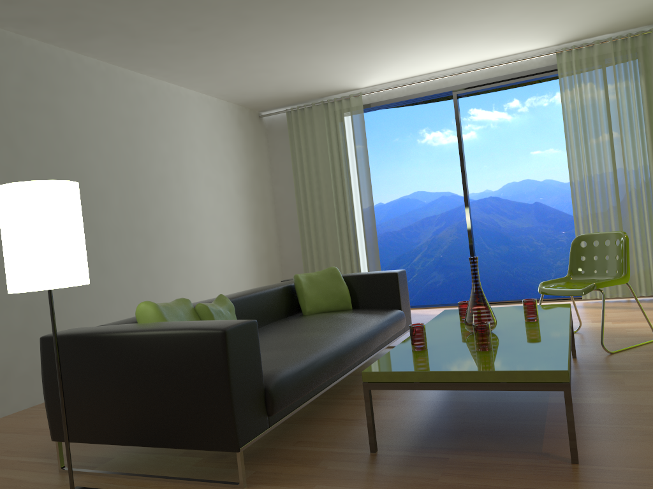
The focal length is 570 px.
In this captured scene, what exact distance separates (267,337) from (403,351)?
1.01 meters

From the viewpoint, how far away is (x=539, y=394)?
2930mm

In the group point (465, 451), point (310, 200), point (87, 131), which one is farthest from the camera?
point (310, 200)

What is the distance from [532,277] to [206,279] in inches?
326

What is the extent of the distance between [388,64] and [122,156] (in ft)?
9.08

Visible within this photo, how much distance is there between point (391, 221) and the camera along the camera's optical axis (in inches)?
494

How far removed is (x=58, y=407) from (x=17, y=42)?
2860 millimetres

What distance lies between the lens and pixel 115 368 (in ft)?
7.77

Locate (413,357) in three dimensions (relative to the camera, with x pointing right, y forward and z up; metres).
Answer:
(0.39, 2.55, -0.51)

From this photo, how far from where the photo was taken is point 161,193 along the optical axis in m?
5.32

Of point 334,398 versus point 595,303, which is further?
point 595,303

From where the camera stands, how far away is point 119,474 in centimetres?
243

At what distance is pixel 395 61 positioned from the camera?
5695 mm

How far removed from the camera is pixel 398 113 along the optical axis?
494 inches

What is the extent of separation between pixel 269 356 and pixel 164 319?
55cm

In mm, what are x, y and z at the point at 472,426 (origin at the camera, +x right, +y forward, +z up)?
(664, 2566, -829)

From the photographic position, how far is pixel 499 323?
318 cm

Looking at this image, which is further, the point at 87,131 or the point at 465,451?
the point at 87,131

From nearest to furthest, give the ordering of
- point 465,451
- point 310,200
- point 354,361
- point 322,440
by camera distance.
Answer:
point 465,451
point 322,440
point 354,361
point 310,200

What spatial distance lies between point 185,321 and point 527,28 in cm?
430

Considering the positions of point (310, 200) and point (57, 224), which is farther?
point (310, 200)

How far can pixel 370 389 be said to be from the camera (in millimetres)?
2377

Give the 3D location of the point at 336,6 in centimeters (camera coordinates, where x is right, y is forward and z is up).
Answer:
(7, 420, 177)
